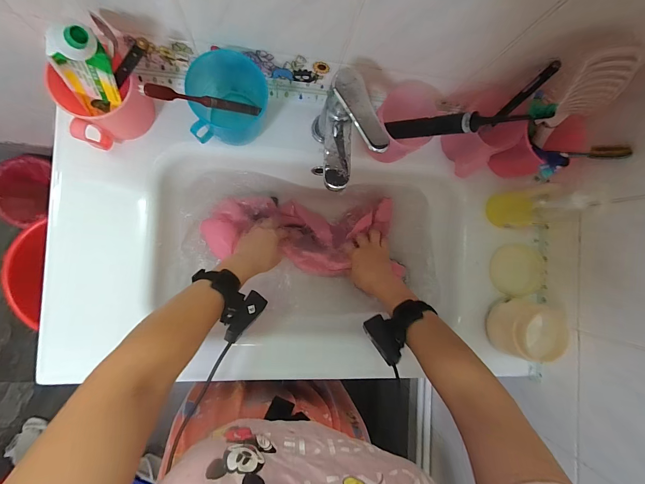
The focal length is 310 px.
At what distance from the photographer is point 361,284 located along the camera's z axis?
1.711 feet

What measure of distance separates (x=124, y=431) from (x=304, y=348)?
34.5cm

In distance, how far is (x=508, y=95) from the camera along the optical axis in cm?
45.0

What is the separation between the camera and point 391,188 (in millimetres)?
645

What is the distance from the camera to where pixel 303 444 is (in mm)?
284

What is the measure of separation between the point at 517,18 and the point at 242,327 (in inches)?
19.12

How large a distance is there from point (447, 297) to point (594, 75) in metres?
0.371

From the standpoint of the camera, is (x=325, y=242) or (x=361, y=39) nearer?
(x=361, y=39)

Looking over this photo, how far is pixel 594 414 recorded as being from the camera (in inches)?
17.98

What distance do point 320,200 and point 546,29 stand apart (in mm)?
389

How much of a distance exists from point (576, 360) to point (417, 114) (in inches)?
17.97

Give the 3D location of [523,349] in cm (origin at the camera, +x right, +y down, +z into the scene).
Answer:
(30.7, 16.4, 47.3)

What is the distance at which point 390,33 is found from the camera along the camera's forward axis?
38.1 centimetres

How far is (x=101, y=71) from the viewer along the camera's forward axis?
14.54 inches

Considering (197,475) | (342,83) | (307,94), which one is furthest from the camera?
(307,94)

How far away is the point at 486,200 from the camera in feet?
1.747

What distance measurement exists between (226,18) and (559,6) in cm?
36.2

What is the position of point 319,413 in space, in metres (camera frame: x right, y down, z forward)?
(-0.004, 0.250, 0.454)

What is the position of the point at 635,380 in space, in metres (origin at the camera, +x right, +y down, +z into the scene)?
(0.407, 0.180, 0.404)

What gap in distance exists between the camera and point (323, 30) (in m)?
0.372

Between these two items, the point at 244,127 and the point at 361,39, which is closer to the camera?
the point at 361,39

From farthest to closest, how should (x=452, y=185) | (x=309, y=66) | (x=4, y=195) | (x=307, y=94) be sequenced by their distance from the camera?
(x=4, y=195) > (x=452, y=185) > (x=307, y=94) > (x=309, y=66)
